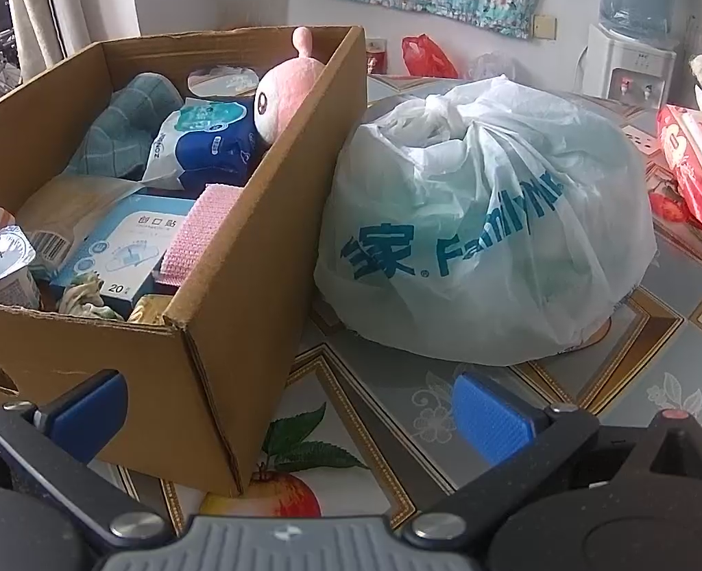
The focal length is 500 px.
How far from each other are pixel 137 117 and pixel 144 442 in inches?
14.18

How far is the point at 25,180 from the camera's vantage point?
1.247 feet

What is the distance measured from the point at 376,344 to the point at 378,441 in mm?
63

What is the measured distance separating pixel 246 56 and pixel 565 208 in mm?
341

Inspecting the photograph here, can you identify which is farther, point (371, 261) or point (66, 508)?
point (371, 261)

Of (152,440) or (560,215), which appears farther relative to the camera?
(560,215)

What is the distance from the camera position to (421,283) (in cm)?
24.3

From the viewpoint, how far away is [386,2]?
63.20 inches

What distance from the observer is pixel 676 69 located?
1.298 metres

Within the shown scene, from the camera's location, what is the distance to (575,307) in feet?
0.843

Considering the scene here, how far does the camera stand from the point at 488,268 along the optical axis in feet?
0.776

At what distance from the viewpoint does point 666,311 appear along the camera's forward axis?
30.2 centimetres

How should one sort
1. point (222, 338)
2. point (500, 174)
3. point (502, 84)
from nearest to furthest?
point (222, 338), point (500, 174), point (502, 84)

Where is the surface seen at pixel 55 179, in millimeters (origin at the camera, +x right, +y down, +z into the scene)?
(-264, -94, 397)

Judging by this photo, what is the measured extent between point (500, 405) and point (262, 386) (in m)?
0.141

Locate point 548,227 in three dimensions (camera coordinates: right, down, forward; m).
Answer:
(0.104, -0.029, 0.253)

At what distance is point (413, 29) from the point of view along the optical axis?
1667 mm

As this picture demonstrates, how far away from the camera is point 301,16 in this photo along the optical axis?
5.718 ft

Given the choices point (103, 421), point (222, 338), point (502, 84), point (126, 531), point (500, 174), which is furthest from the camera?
point (502, 84)

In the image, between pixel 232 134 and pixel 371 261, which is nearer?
pixel 371 261

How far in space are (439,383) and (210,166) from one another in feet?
0.810

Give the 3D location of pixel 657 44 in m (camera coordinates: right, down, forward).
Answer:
(0.982, -0.714, 1.246)

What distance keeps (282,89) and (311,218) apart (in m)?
0.173
